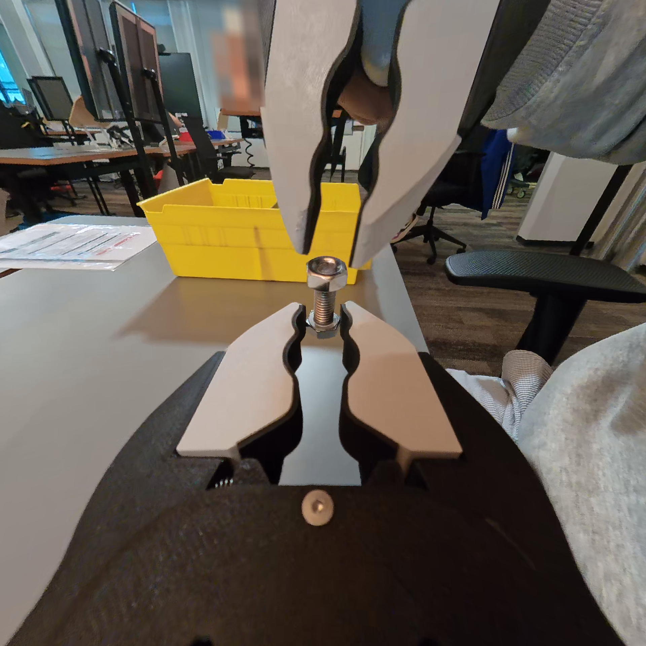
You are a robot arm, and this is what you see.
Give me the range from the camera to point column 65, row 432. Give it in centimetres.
19.8 cm

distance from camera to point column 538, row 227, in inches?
97.4 in

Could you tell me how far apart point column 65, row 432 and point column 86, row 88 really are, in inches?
40.6 in

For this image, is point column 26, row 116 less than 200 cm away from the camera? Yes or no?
No

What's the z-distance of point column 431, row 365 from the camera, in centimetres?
8.8 cm

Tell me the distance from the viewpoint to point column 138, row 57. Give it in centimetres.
101.7 cm

